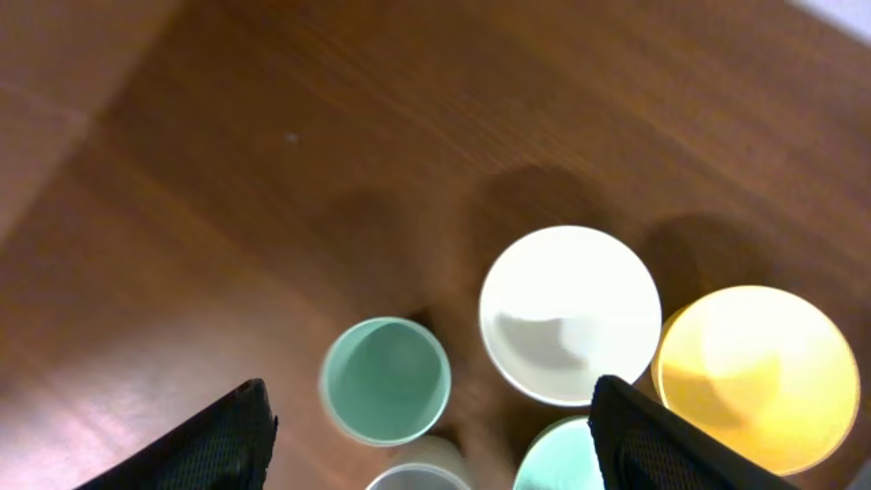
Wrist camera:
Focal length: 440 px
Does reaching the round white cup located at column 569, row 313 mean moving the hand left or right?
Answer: Right, as far as I can tell.
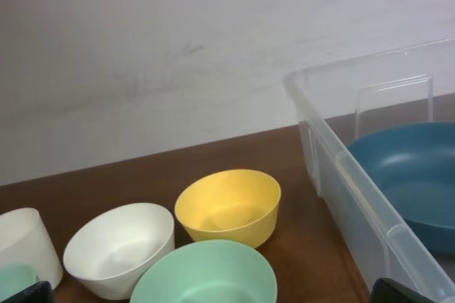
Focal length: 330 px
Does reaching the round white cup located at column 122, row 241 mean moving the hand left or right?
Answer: Left, as far as I can tell.
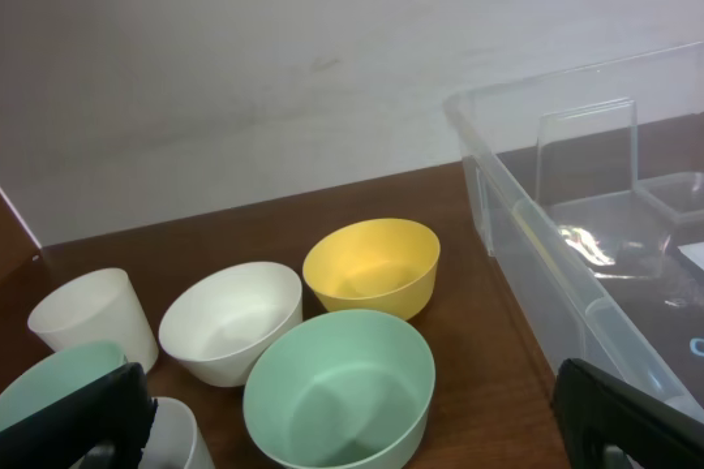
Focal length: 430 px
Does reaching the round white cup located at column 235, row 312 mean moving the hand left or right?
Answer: Left, as far as I can tell.
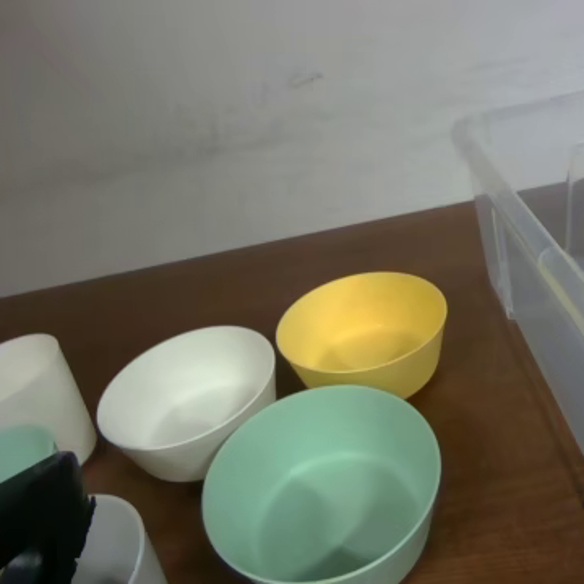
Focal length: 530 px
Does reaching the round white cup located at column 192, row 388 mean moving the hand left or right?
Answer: Left, as far as I can tell.
